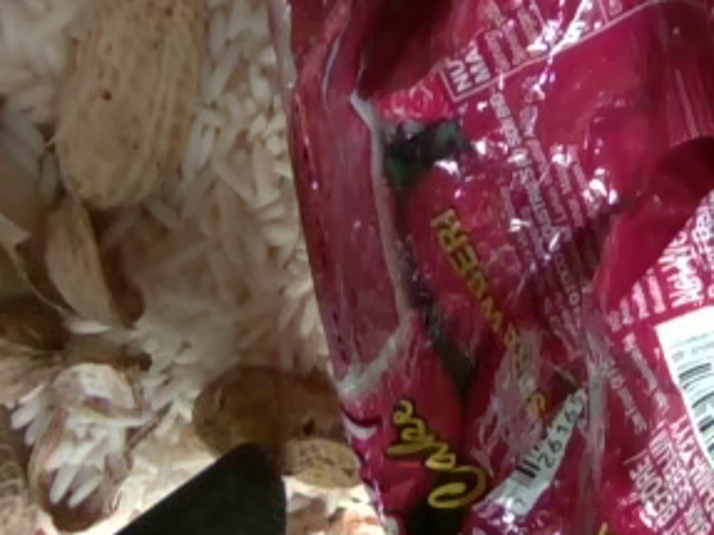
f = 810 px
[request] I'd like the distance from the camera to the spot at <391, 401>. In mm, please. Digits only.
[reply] 82
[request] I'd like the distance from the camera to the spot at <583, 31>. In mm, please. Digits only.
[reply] 66
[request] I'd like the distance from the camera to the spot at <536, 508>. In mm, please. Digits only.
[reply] 83
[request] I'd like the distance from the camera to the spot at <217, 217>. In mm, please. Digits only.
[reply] 100
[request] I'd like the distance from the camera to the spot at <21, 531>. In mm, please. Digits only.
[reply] 131
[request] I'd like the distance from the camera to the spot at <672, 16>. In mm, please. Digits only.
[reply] 67
